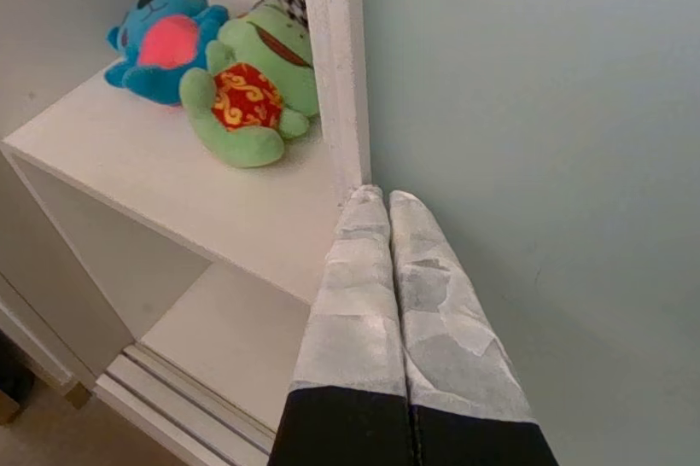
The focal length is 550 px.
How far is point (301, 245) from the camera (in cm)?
46.6
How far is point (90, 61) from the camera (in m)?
0.648
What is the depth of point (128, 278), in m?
0.839
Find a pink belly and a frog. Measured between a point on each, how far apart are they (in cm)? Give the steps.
Pink belly: at (169, 45), depth ≈ 57.4 cm
Frog: at (248, 98), depth ≈ 49.8 cm
Difference in the image plane ≈ 12.1 cm
Depth difference = 57.4 - 49.8 = 7.6 cm
Straight-line distance = √(difference in the image plane² + depth difference²) = √(12.1² + 7.6²) = 14.3 cm
